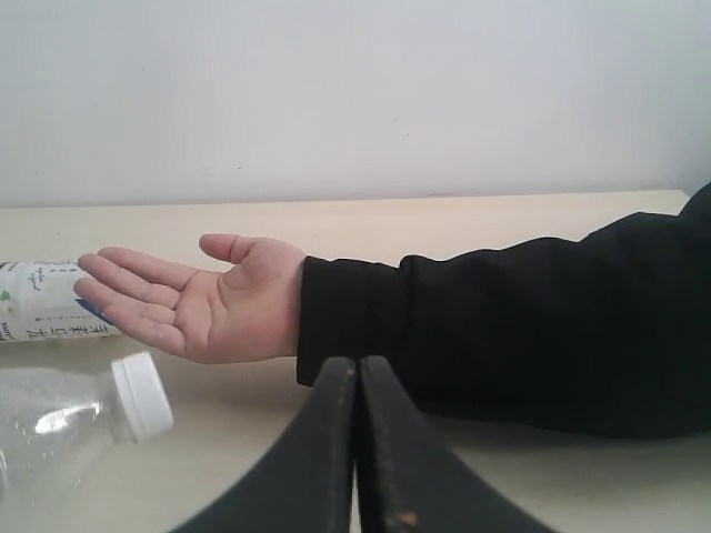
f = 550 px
Prompt: Find a white-labelled bottle. Give the pixel, then the depth in cm. If it isn't there, say 'None'.
Response: (39, 303), 39 cm

Prompt: What is the distance between the camera and the spot at (41, 271)? [cm] Round it. Leave out the unit.
Response: 41

Prompt: Say whether the spot at (694, 351) sits closer to the lens than the spot at (550, 177) does. Write 1 for yes and 0 for no.
Response: 1

